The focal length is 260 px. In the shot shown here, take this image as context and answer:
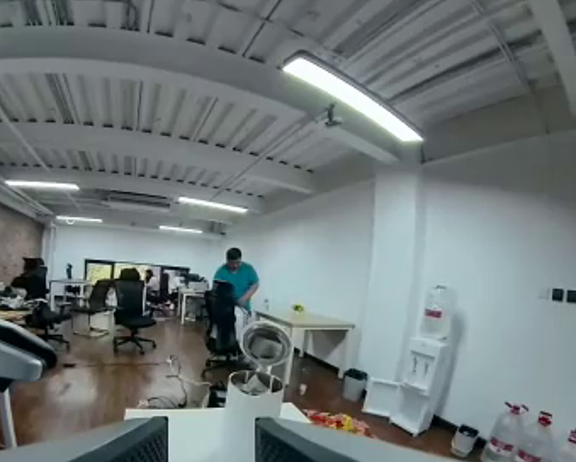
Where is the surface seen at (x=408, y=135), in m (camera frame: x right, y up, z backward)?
(0.936, 0.747, -2.027)

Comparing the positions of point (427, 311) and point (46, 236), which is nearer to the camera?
point (427, 311)

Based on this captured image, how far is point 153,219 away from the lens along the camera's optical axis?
5.822 m

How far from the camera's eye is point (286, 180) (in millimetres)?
4168

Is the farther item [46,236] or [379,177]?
[46,236]

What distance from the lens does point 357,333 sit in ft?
10.591

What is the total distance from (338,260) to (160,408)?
2.986 meters

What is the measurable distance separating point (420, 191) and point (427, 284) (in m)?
0.969

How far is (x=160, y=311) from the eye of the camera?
537.1cm

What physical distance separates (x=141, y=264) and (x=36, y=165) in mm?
3263

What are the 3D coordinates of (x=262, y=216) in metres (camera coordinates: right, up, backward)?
(-0.569, 0.337, -5.989)

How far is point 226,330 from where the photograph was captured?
259.9cm

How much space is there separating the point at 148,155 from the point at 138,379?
2.869 meters

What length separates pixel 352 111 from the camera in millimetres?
2640

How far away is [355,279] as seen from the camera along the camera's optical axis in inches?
136.21

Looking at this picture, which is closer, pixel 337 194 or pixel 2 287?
pixel 2 287

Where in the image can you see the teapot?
(252, 413)

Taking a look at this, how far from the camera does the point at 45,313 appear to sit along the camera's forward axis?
2.219 m
